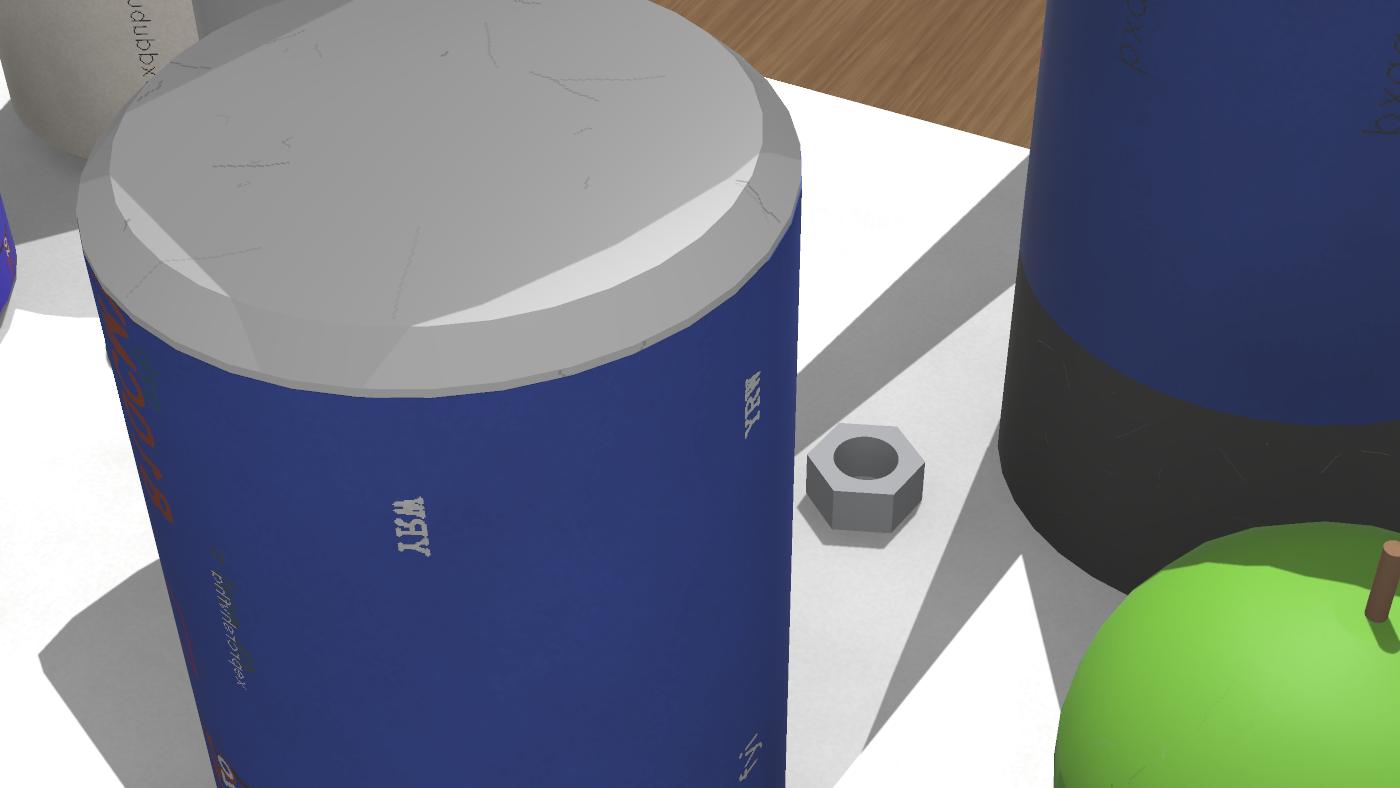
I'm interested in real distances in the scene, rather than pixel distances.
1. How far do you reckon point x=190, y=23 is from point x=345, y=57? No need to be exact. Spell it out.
Sixteen centimetres.
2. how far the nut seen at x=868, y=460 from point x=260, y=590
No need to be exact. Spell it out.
Fourteen centimetres.
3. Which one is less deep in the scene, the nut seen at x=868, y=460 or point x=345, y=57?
Point x=345, y=57.
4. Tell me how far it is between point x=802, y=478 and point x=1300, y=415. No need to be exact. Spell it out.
Eight centimetres.
